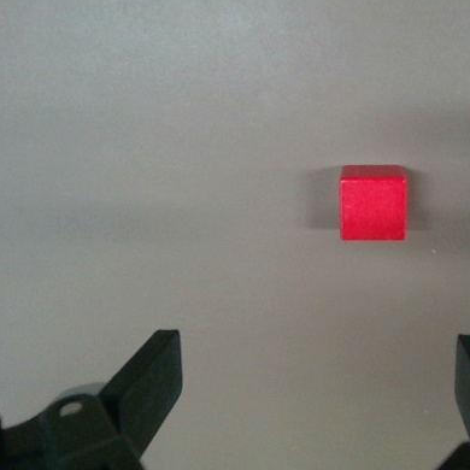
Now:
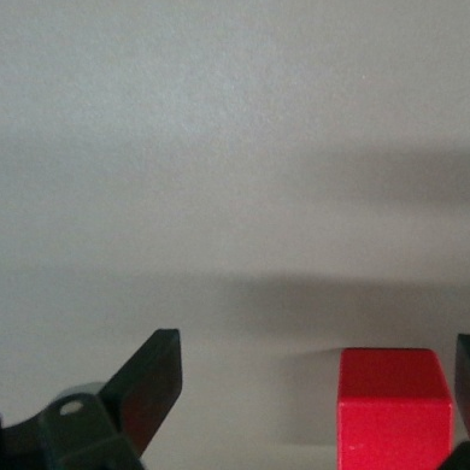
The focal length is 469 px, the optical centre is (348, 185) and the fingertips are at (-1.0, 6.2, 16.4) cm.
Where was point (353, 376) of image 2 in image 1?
[350, 172]
